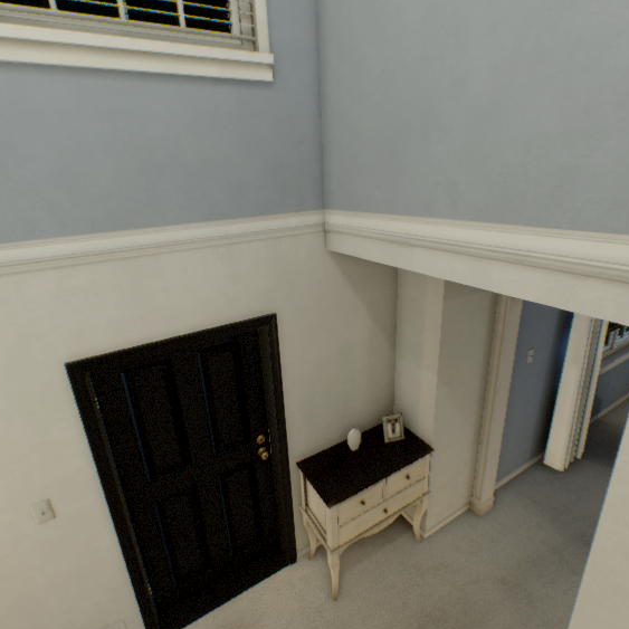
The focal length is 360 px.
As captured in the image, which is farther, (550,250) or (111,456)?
(111,456)

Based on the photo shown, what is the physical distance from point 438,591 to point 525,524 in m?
1.06

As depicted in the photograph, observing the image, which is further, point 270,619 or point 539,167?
point 270,619

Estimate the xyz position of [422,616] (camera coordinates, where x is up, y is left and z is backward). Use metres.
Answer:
(-2.11, -0.75, -2.61)

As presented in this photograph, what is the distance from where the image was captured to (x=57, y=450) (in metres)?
1.80

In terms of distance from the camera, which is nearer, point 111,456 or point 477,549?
point 111,456

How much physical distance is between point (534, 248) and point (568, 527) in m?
3.20

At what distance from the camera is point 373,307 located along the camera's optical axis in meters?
2.64

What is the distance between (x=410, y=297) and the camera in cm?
262

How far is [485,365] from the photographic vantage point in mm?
2865

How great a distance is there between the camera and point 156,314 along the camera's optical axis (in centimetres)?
186

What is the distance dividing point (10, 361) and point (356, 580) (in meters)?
2.79

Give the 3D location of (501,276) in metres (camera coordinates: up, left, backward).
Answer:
(0.14, -0.67, -1.31)

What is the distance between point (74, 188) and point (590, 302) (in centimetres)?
200

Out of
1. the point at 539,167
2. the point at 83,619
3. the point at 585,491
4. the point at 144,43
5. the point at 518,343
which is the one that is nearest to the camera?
the point at 539,167

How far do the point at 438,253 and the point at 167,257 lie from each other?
4.30ft

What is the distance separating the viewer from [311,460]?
267 centimetres

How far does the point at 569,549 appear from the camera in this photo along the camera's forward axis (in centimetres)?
302

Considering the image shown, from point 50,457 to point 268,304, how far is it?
1370 millimetres

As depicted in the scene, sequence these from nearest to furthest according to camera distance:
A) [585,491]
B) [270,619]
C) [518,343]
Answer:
[270,619], [518,343], [585,491]

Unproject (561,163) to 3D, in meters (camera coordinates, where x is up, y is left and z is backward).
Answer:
(0.45, -0.73, -1.06)

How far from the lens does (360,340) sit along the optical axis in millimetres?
2667

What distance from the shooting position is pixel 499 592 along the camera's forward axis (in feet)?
8.99
